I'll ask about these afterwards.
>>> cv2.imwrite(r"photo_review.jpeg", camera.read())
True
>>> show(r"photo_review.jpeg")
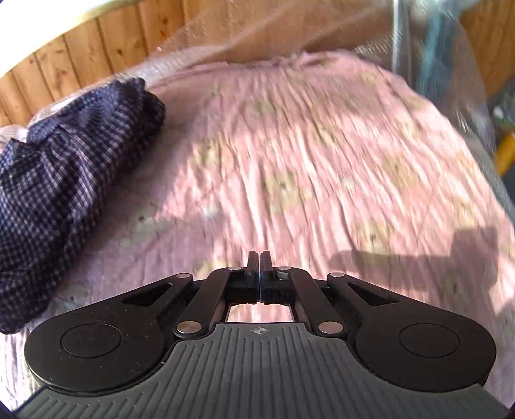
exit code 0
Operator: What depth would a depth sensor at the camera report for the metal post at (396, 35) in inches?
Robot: 14.8 inches.
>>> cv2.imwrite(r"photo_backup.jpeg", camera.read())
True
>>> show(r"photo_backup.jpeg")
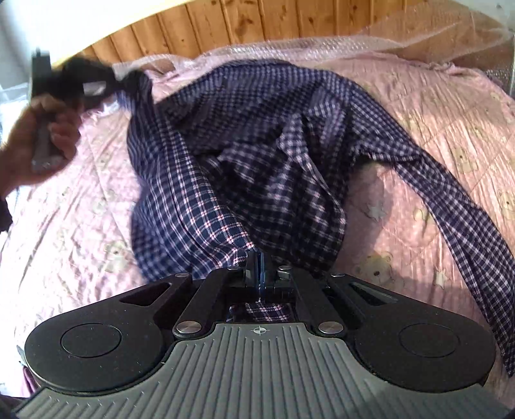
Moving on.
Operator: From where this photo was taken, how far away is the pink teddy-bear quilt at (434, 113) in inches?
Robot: 15.1 inches.
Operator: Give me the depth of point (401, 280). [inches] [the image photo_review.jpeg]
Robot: 7.9 inches.
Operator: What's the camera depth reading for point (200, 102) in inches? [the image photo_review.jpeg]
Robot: 14.9 inches.
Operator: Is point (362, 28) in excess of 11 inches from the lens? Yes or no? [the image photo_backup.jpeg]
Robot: Yes.
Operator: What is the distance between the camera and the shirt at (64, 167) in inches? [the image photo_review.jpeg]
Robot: 8.9 inches.
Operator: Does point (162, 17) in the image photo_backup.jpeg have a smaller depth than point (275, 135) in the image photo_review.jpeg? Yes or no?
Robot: No.
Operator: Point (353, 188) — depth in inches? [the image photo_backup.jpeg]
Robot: 12.8 inches.
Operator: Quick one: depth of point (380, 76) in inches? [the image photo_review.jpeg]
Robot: 16.6 inches.
